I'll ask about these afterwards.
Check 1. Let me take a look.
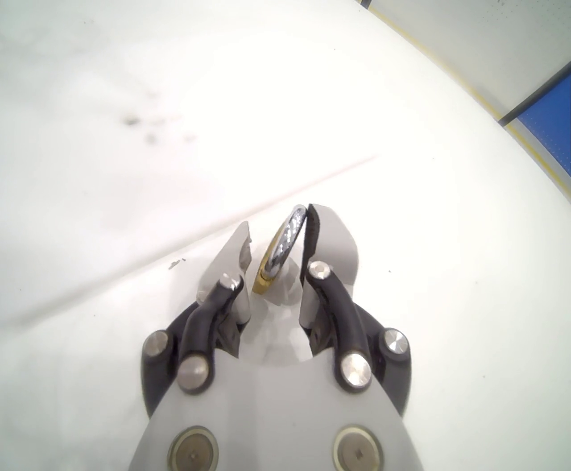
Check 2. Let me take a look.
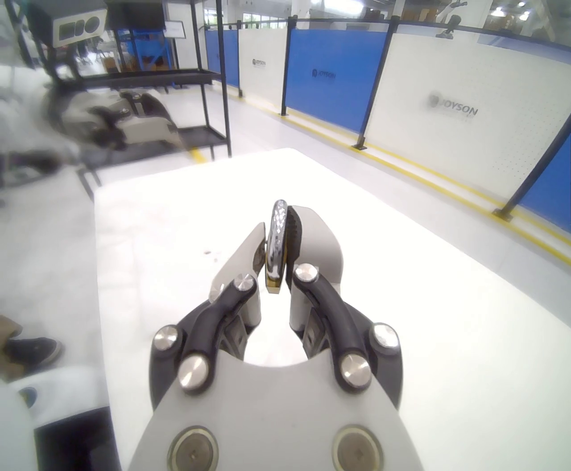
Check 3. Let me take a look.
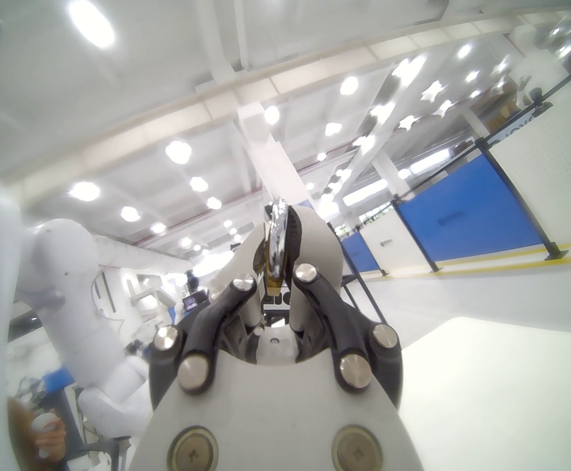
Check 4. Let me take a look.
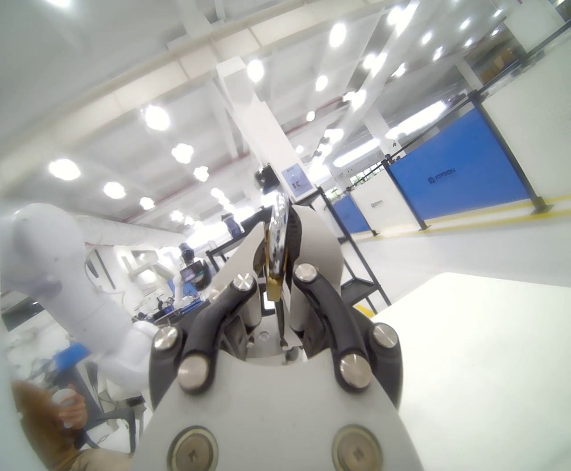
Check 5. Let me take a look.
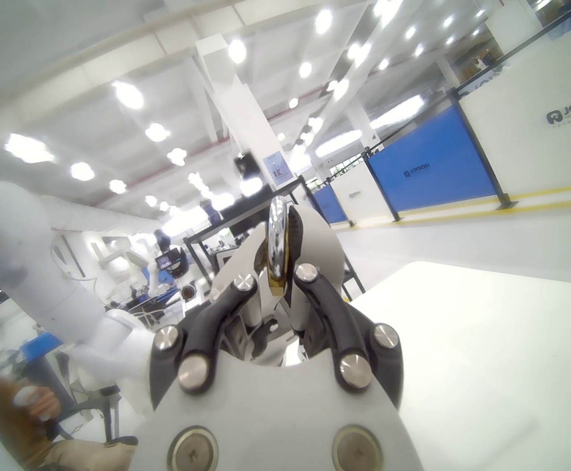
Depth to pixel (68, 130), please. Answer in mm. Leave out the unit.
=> 2868
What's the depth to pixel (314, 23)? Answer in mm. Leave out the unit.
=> 3200
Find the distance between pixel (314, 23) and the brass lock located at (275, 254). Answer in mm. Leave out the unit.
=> 4460
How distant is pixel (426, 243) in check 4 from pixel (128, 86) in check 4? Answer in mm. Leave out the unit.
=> 4156
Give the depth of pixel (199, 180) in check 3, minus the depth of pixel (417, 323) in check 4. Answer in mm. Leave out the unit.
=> 3843
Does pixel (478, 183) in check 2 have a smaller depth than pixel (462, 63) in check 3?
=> Yes
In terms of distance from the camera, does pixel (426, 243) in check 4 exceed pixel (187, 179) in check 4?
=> No
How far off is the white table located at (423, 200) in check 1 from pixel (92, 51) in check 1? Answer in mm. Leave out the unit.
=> 346
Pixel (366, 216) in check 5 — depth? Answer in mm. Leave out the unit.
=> 3854
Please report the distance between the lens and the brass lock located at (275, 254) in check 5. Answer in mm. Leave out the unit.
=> 116
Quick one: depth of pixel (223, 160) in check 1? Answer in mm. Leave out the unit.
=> 170
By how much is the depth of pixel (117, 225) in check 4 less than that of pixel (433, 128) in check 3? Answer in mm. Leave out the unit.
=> 814
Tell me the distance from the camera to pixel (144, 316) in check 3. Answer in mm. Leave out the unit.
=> 5323
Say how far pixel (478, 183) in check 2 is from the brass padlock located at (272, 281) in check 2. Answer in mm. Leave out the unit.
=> 2278
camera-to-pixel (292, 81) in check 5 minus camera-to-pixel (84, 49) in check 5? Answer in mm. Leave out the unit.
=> 1955
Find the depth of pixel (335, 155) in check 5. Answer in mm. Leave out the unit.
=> 6151
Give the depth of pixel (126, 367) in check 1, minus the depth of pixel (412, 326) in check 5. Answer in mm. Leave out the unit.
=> -322
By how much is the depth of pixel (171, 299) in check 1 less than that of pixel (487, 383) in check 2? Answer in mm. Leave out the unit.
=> 113
